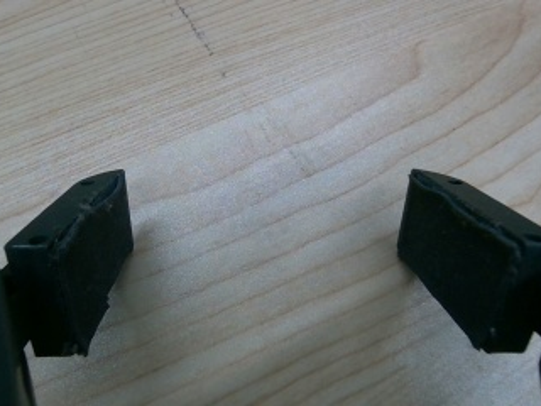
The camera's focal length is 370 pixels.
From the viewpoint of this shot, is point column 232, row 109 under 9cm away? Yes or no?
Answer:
No.
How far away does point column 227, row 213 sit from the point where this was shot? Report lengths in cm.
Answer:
10.5cm.
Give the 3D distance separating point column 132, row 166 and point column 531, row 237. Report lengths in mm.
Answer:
97mm.
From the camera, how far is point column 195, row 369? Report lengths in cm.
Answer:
8.7cm.
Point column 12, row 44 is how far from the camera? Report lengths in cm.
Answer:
12.5cm.
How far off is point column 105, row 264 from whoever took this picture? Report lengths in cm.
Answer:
7.3cm.
